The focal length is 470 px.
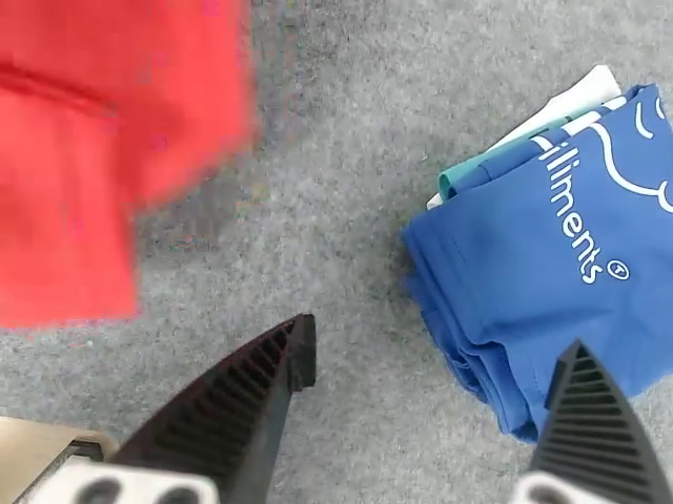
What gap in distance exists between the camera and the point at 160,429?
0.086 meters

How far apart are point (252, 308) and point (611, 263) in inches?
7.59

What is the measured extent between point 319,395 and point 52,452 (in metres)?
0.138

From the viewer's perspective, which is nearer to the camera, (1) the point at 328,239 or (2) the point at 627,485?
(2) the point at 627,485

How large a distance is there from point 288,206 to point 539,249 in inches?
5.31

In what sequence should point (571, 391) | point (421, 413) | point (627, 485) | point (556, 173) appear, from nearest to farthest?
point (627, 485)
point (571, 391)
point (556, 173)
point (421, 413)

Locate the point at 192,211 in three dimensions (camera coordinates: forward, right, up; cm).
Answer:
(25.4, -8.2, 2.2)

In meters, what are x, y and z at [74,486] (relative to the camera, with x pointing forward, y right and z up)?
(0.069, -0.040, -0.034)

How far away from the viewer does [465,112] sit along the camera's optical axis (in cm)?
29.3

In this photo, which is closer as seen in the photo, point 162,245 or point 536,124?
point 162,245

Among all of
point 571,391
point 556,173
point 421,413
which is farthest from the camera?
point 421,413

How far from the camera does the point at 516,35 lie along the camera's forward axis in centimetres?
30.2

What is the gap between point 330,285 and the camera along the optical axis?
27.4 cm

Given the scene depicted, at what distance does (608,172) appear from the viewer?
0.246 m

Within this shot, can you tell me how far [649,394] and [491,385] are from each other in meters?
0.175

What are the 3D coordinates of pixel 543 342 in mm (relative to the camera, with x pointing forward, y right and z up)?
(232, 96, -44)

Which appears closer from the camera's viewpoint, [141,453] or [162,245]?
[141,453]

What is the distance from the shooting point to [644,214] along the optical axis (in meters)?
0.252

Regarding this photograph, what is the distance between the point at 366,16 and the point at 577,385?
246 mm

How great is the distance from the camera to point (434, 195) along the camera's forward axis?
11.04 inches

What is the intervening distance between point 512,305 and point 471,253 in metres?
0.033

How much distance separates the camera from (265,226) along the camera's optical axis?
26.4 centimetres

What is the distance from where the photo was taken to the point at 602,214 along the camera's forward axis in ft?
0.810
